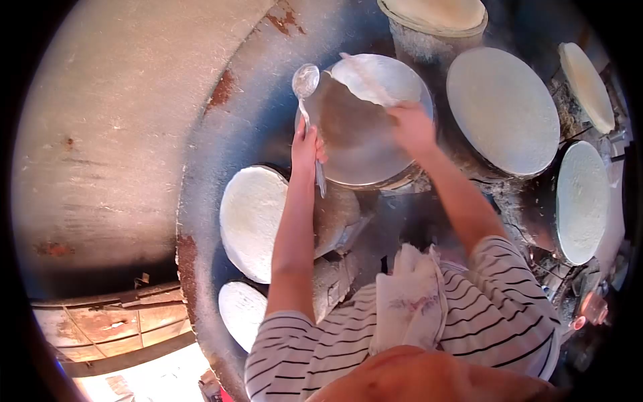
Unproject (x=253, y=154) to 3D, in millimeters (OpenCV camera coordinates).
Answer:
(-317, -180, 864)

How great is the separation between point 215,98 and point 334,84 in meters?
0.407

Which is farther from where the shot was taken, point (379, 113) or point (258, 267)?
point (258, 267)

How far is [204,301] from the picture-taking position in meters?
0.733

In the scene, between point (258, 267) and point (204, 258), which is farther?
point (204, 258)

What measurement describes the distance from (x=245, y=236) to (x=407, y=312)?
57.7 centimetres

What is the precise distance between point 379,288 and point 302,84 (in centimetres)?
49.7

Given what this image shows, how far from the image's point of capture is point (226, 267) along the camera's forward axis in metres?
0.881

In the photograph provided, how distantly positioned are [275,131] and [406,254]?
2.598 ft

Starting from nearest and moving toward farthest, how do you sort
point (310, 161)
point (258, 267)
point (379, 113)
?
point (310, 161)
point (379, 113)
point (258, 267)

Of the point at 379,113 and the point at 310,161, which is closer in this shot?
the point at 310,161

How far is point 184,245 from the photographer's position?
66.8cm

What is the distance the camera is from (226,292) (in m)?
0.685

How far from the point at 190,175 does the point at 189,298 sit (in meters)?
0.531

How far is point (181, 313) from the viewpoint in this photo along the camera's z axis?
1.042m

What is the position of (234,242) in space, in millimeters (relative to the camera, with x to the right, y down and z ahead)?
(-319, 168, 665)

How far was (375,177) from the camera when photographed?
472 millimetres

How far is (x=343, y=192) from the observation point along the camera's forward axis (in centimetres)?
87.2

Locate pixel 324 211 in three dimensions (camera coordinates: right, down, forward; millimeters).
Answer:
(-1, 54, 660)

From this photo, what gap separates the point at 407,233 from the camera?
1191 mm

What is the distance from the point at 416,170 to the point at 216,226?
804mm

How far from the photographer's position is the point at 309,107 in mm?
549

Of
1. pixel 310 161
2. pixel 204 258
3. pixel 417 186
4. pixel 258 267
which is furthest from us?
pixel 417 186
